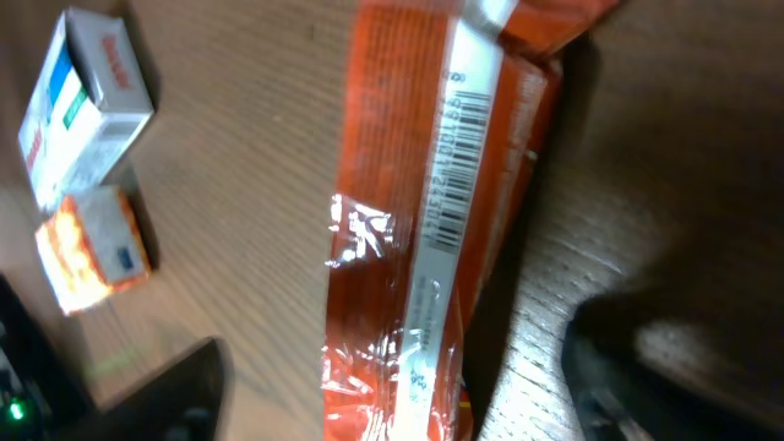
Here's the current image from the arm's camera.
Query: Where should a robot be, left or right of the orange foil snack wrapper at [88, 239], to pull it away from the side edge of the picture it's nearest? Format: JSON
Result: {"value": "right"}
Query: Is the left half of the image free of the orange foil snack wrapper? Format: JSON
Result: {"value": "no"}
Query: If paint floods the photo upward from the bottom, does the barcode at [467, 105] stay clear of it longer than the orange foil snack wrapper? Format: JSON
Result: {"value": "yes"}
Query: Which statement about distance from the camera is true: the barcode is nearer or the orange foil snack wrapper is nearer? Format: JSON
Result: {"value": "the barcode is nearer"}
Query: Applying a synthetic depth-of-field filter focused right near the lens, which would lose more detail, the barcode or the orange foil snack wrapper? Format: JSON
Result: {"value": "the orange foil snack wrapper"}
